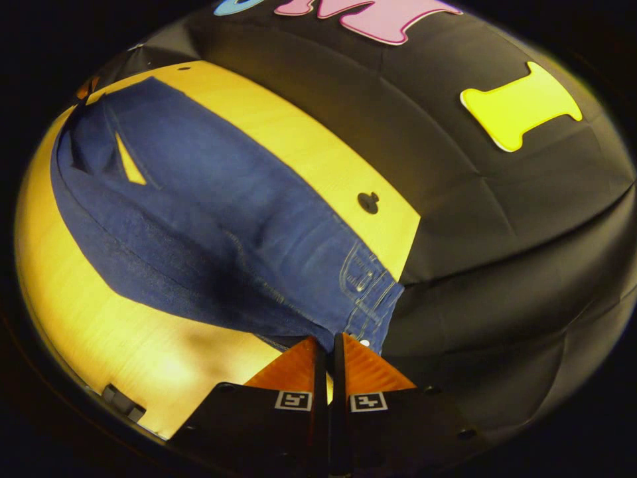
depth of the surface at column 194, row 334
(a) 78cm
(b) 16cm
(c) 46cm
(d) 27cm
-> (b)
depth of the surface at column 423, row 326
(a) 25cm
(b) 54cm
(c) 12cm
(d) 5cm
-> (b)
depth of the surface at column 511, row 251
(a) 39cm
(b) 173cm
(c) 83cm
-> (a)
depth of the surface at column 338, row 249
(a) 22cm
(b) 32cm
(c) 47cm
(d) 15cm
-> (b)
